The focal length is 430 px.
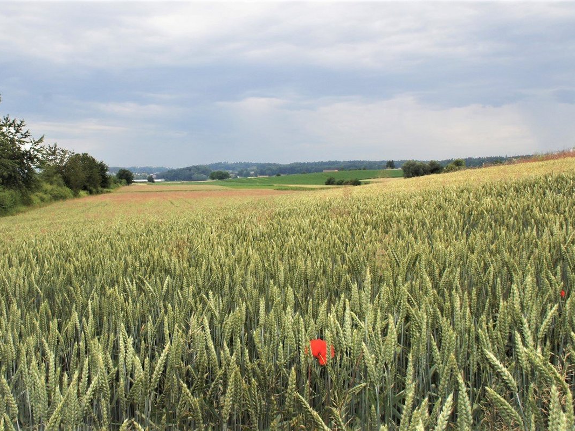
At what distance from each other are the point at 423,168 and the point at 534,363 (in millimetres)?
67605

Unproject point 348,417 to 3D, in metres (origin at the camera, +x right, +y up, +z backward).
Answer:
(0.24, -0.78, -1.68)

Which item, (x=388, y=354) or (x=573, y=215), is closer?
(x=388, y=354)

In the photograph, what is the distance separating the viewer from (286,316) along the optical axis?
1.67 meters

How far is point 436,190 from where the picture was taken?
10.6 meters

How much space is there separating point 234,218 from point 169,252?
4.33 m

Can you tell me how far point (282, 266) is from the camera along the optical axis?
2623mm

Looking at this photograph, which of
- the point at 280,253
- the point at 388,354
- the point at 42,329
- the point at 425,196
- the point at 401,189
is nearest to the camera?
the point at 388,354

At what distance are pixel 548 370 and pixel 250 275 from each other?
5.21ft

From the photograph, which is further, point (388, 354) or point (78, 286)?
point (78, 286)

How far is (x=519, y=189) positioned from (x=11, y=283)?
8496mm

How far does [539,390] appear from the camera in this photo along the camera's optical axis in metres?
1.51

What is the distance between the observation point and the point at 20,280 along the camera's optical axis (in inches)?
116

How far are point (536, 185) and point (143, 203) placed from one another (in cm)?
3896

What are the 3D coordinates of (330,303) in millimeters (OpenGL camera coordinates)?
(248, -510, -2509)

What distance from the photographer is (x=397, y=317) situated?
6.90 feet

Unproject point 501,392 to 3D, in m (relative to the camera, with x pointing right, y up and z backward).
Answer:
(0.80, -0.66, -1.60)

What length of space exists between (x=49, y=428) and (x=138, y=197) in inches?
2173

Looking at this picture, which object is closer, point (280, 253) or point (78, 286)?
point (78, 286)

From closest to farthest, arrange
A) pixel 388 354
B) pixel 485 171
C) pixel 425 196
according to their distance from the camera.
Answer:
pixel 388 354, pixel 425 196, pixel 485 171

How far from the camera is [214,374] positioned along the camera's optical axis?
5.90ft

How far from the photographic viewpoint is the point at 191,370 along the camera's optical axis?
170 centimetres

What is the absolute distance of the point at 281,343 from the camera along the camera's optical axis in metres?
1.60
